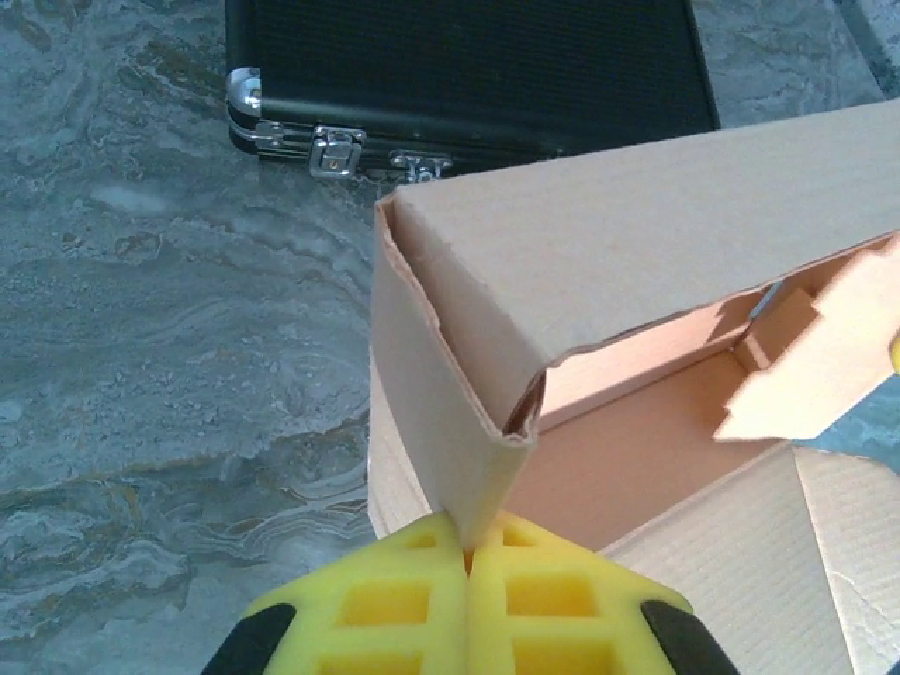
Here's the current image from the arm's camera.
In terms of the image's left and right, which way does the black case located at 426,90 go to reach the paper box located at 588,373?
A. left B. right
B
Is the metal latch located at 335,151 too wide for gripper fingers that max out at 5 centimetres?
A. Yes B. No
B
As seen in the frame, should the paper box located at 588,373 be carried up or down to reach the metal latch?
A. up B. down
A
